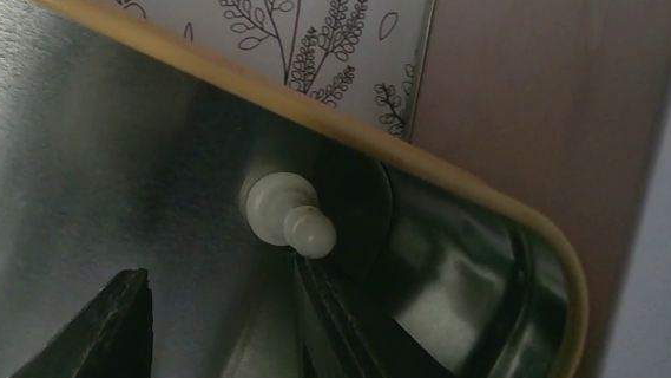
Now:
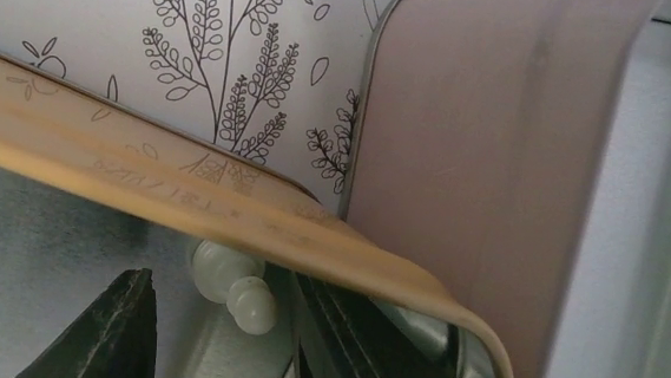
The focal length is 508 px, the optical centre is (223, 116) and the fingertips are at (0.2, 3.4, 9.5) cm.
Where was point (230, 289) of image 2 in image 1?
[285, 220]
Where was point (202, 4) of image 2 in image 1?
out of view
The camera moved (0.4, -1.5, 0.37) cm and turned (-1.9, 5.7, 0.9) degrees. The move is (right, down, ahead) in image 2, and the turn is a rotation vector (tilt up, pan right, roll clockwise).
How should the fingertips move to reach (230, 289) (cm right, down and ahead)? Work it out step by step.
Same point in image 1: (285, 220)
Lens distortion: small
With the camera's turn undone = (285, 220) rotated by (1.9, -5.7, -0.9) degrees = (235, 201)
Shift in y = 201 − 289 = -88 px
Pixels from centre = 201 − 116 = 85 px
Depth = (focal length × move down − pixels from centre × move ahead) ÷ shift = (508 × (-1.5) − 85 × 0.37) ÷ (-88) = (-762 − 31.45) ÷ (-88) = -793.45 ÷ (-88) = 9.0 cm
Right of the camera = (x − centre x) × depth ÷ focal length = (230 − 223) × 9.0 ÷ 508 = 0.1 cm
Down from the camera = (y − centre y) × depth ÷ focal length = (289 − 116) × 9.0 ÷ 508 = 3.1 cm
From the fingertips = (right, down, depth) − fingertips = (0.1, 3.1, 9.0) − (0.2, 3.4, 9.5) = (-0.1, -0.3, -0.5) cm
Between the fingers? yes
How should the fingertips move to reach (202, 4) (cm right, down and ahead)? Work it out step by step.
Same point in image 1: out of view, so can't triangulate
Estimated depth ≈ 10.6 cm
Right of the camera = (x − centre x) × depth ÷ focal length = (202 − 223) × 10.6 ÷ 508 = -0.4 cm
Down from the camera = (y − centre y) × depth ÷ focal length = (4 − 116) × 10.6 ÷ 508 = -2.3 cm
From the fingertips = (right, down, depth) − fingertips = (-0.4, -2.3, 10.6) − (0.2, 3.4, 9.5) = (-0.6, -5.7, 1.1) cm
Between the fingers? no
